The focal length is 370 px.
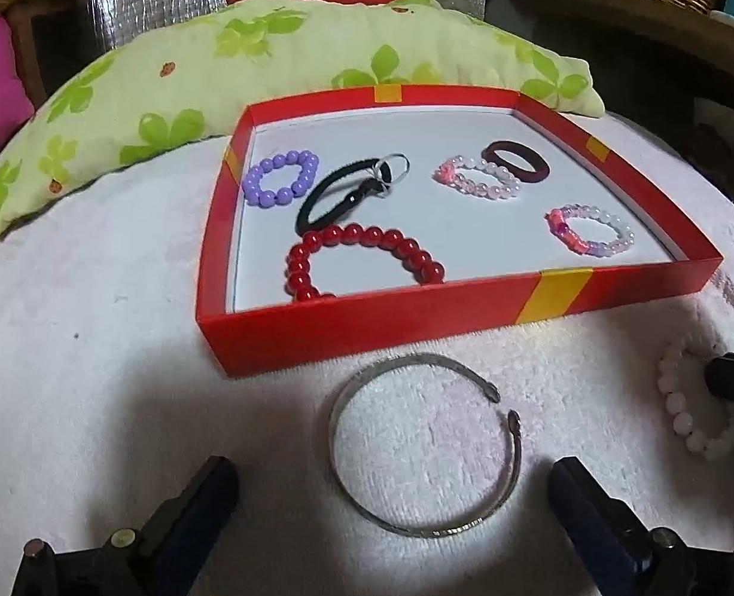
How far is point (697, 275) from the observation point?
0.473ft

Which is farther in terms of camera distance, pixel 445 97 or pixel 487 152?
pixel 445 97

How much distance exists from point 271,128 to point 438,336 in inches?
10.22

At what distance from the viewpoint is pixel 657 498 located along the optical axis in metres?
0.085

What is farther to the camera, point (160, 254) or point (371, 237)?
point (160, 254)

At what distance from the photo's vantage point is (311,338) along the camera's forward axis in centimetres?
12.0

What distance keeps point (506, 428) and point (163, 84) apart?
16.15 inches

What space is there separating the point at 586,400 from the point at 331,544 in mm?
102

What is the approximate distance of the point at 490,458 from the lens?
0.103 meters

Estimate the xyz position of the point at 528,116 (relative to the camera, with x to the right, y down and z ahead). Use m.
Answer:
(0.156, -0.189, 0.312)

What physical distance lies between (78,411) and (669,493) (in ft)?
0.811

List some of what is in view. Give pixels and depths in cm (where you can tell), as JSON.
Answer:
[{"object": "red bead bracelet", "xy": [367, 240]}, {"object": "green floral pillow", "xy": [271, 58], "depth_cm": 31.0}, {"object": "black hair tie", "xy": [331, 199]}, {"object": "red box", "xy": [362, 333], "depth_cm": 12.3}, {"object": "silver open bangle", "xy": [335, 440]}]

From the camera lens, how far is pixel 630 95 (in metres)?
0.640

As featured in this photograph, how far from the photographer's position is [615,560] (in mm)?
51

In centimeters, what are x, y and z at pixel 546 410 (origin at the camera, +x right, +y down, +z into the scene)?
(6.3, 3.8, 11.3)

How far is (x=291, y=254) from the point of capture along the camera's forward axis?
0.521ft

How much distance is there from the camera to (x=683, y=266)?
13.3 cm

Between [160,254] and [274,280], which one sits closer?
[274,280]
